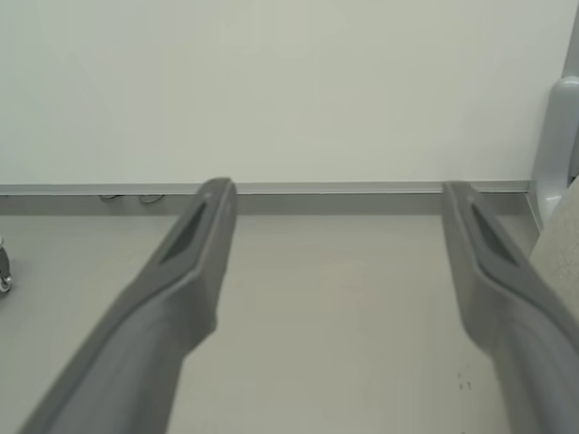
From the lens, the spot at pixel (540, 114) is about 60.6 centimeters away.
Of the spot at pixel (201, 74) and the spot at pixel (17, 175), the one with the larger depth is the spot at pixel (17, 175).
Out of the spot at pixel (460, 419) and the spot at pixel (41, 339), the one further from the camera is the spot at pixel (41, 339).
